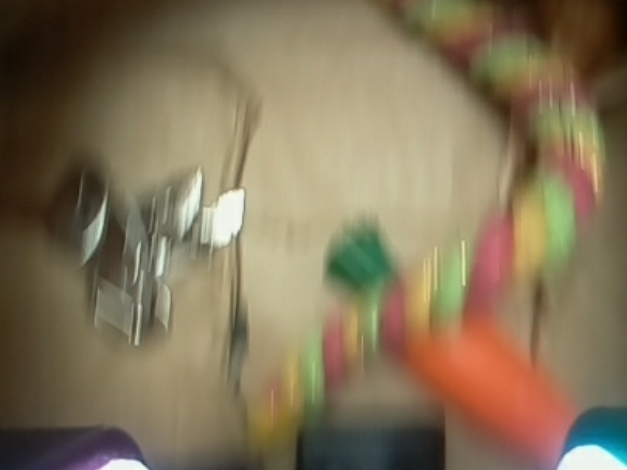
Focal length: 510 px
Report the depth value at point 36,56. 18.7 centimeters
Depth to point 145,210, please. 18.0 centimeters
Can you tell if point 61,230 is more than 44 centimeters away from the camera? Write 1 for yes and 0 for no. 0
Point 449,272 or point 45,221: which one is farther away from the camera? point 45,221
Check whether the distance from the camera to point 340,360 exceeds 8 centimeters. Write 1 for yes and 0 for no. 1
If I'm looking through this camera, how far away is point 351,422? 15.9 centimeters
